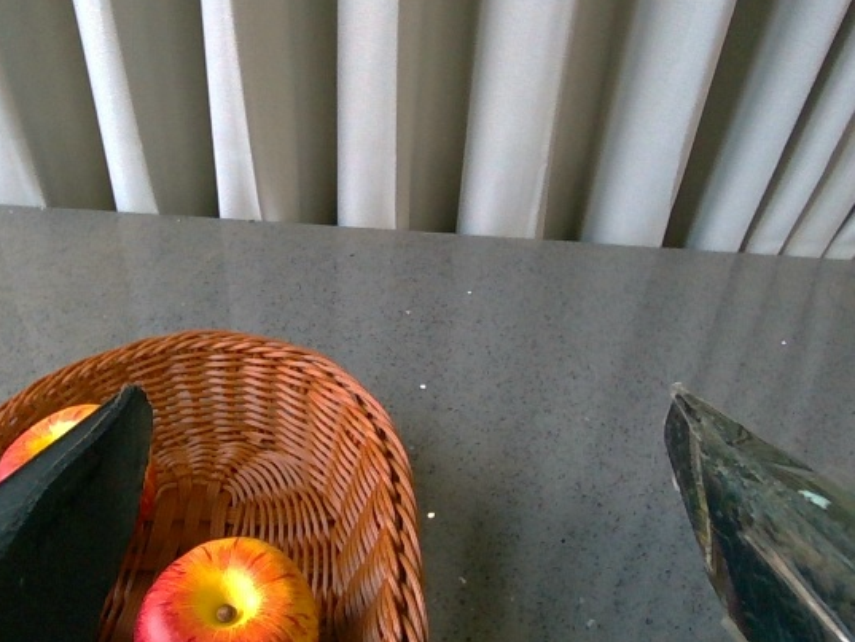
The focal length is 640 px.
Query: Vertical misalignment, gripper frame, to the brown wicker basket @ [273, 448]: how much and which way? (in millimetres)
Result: down 220 millimeters
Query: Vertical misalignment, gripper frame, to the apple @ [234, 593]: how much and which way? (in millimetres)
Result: down 163 millimeters
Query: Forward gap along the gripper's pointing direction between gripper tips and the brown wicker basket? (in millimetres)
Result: 210 millimeters
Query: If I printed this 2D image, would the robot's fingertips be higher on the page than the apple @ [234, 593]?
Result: yes
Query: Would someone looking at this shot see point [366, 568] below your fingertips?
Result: yes
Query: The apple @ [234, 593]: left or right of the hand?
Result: left
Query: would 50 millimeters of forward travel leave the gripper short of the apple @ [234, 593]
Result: yes
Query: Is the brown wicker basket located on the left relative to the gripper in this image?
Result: yes
